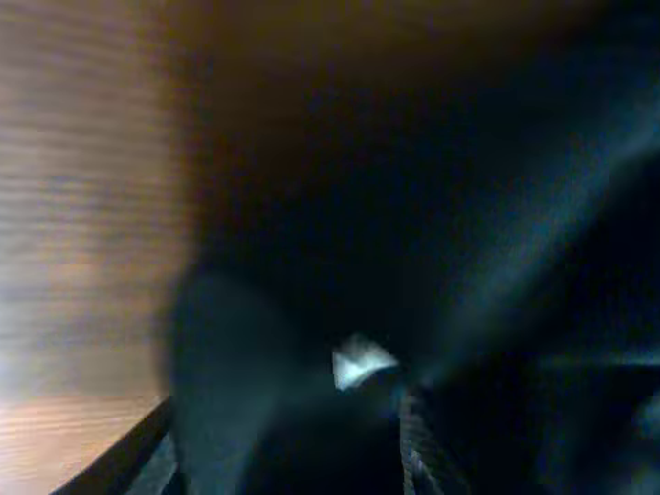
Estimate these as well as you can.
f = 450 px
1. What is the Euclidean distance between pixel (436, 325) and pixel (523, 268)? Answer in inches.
0.8 inches
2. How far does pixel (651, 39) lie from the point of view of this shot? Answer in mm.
73 millimetres
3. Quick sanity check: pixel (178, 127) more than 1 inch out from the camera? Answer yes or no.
yes
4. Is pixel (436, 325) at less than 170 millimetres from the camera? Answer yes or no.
yes
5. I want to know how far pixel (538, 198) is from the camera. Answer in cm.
8.6 centimetres
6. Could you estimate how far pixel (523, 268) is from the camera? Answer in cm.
9.6 centimetres
